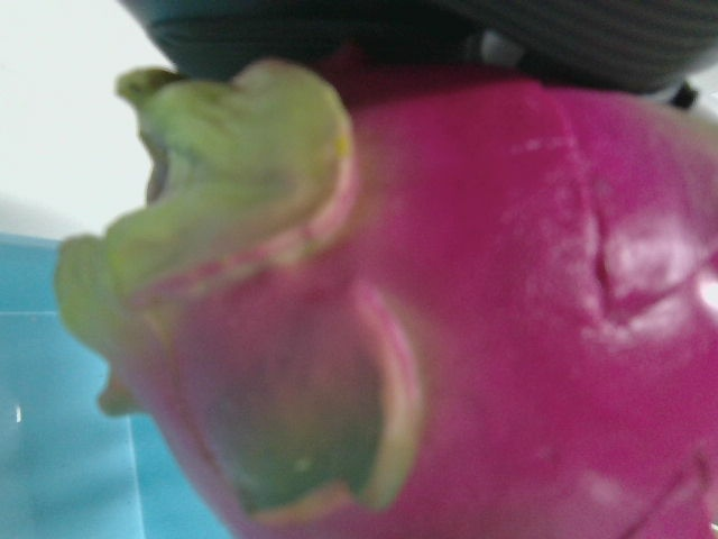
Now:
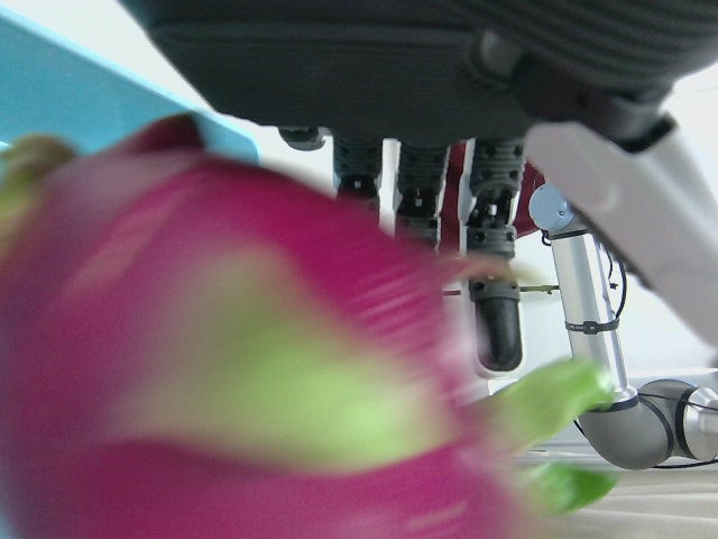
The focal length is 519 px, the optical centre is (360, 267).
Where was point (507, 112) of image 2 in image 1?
moved
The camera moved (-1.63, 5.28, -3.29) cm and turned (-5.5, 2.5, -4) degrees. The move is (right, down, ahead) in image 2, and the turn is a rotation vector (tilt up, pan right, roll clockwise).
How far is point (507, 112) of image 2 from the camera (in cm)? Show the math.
In image 1: it moved, so can't triangulate
Depth ≈ 8.9 cm
